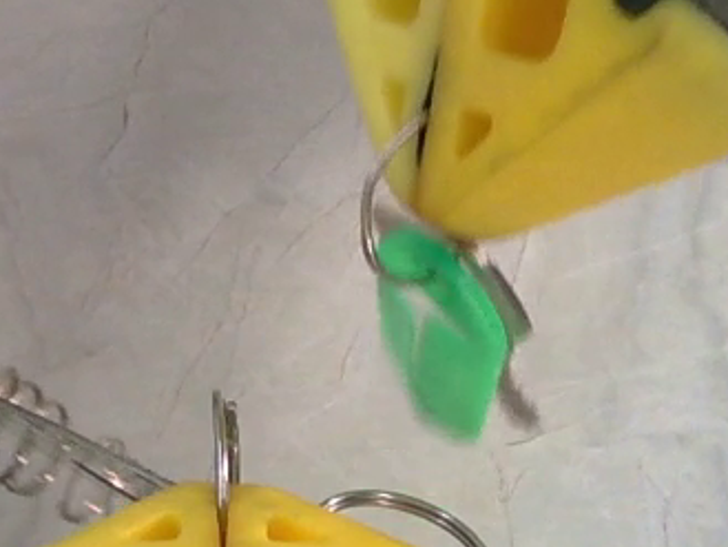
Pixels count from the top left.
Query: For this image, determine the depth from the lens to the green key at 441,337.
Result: 119 millimetres
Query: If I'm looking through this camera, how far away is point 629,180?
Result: 102 millimetres
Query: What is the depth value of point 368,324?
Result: 267 millimetres
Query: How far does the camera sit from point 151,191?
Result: 287 millimetres
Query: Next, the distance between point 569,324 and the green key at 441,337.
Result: 156 millimetres
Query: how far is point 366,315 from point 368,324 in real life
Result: 3 millimetres
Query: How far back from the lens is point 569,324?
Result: 267 millimetres
